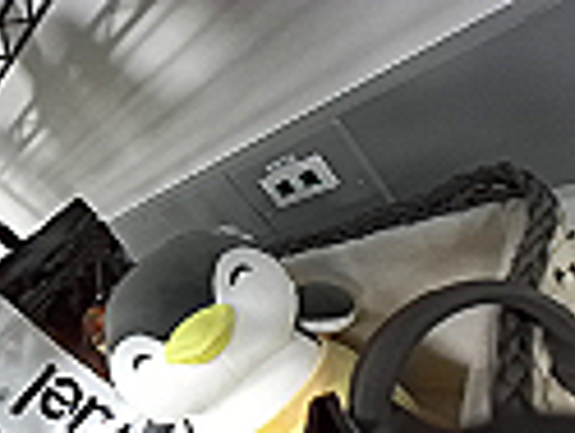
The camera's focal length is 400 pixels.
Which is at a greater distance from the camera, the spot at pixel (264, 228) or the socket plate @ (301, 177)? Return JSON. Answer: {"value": "spot at pixel (264, 228)"}
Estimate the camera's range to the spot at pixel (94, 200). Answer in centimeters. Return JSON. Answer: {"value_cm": 57.8}
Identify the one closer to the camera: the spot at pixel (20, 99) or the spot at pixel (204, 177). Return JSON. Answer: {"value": "spot at pixel (204, 177)"}
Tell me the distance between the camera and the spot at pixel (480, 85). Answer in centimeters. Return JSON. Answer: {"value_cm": 26.6}
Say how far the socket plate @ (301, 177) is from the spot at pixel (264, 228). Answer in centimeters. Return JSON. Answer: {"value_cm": 8.1}
